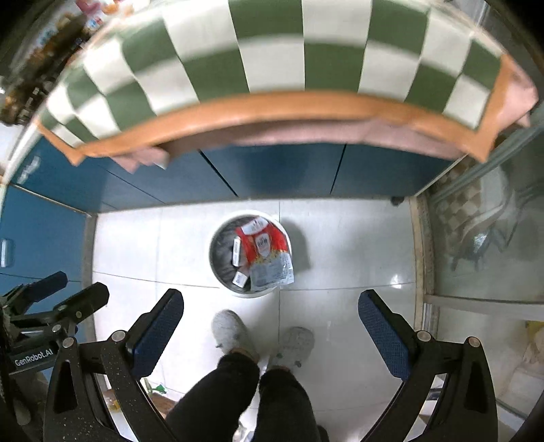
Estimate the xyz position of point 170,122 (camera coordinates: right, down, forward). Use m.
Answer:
(-0.150, -0.167, 0.269)

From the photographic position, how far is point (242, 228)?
64.6cm

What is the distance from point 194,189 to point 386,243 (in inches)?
30.71

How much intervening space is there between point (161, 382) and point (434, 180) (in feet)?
4.935

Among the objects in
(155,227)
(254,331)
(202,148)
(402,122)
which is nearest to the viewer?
(402,122)

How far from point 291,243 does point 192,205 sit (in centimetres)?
48.2

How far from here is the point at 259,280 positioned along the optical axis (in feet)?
1.966

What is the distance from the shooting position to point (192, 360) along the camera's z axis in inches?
31.57

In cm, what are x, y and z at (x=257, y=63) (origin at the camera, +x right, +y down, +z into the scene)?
(-1.4, -19.9, 19.3)

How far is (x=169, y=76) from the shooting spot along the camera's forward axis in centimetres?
19.5

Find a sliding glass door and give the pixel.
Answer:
(476, 238)

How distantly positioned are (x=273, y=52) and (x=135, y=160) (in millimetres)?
321

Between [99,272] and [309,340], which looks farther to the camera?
[99,272]

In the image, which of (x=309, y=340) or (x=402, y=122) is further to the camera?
(x=309, y=340)

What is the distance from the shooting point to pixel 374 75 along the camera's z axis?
188mm

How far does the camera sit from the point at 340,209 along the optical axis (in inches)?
33.19

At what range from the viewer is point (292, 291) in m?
0.809

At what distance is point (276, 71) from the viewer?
0.205m
